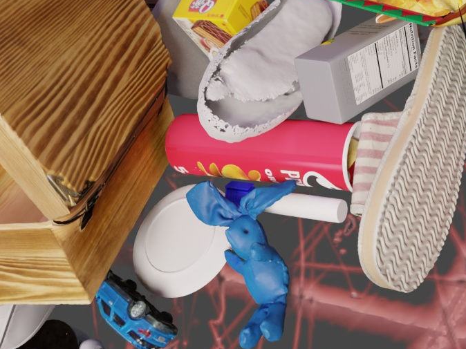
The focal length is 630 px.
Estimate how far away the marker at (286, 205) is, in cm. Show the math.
Opposite edges: (224, 191), (347, 214)
Physical size across the line of sight ~ 12.7 cm
Size in pixels = sqrt((347 - 224)**2 + (214 - 191)**2) = 125 px
Distance from the camera = focal length * physical size / size in pixels = 630 * 12.7 / 125 = 64.0 cm
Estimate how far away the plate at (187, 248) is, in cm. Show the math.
Opposite edges: (143, 285), (224, 227)
Physical size across the line of sight ~ 10.9 cm
Size in pixels = sqrt((224 - 143)**2 + (285 - 227)**2) = 100 px
Distance from the camera = focal length * physical size / size in pixels = 630 * 10.9 / 100 = 68.7 cm
